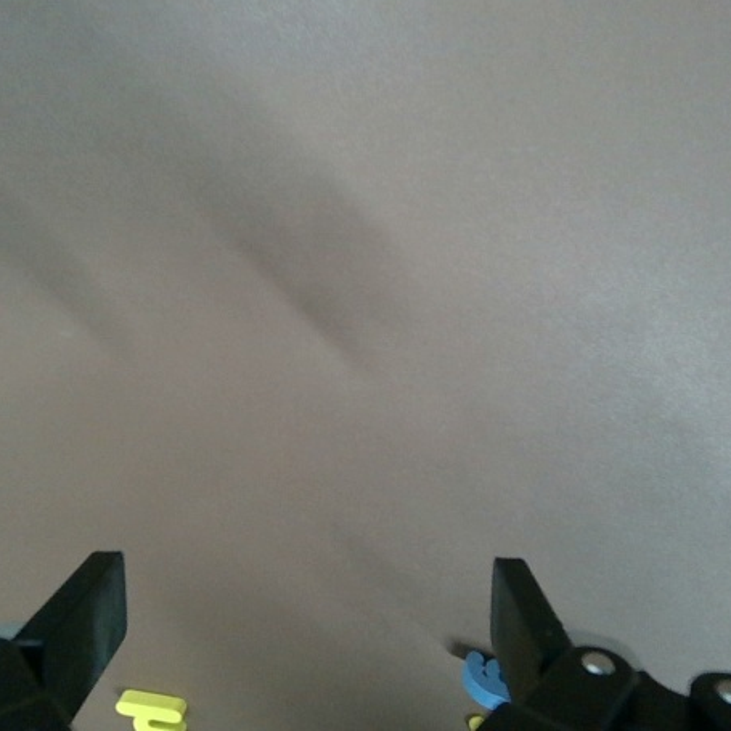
**In which direction and by how much should the end effector translate sideways to align with the blue letter @ (x=481, y=678)? Report lengths in millimeters.**
right: 69

**Determine the axial distance between the fingertips and the blue letter @ (x=481, y=678). Report lengths in millimeters. Number only.**
105

**In the wrist cam, what up/down offset separates the end effector's pointing axis from the blue letter @ (x=481, y=678)? Report lengths in millimeters.**
down: 93

